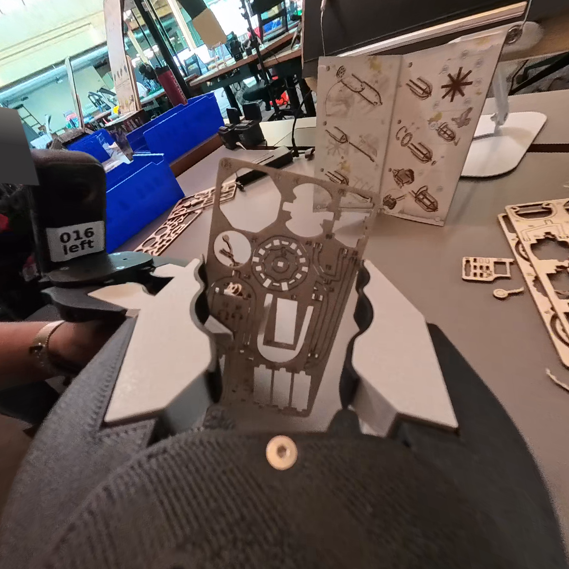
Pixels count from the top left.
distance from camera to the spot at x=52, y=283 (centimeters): 17.8
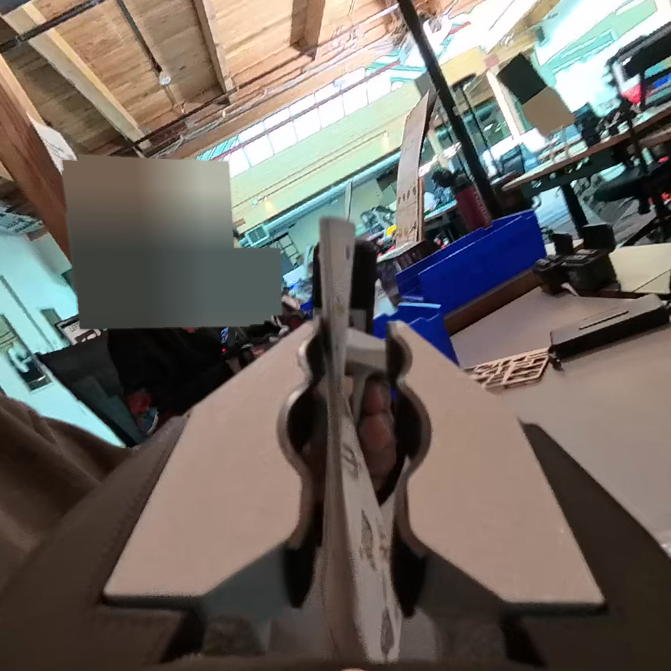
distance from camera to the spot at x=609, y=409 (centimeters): 44.1
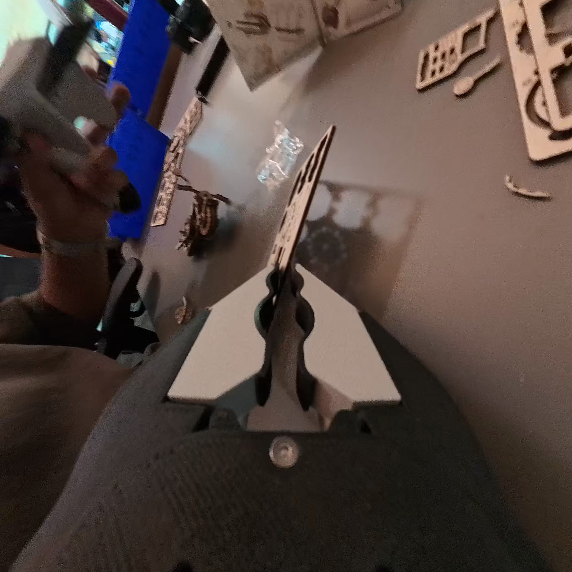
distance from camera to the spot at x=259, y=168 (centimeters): 27.6
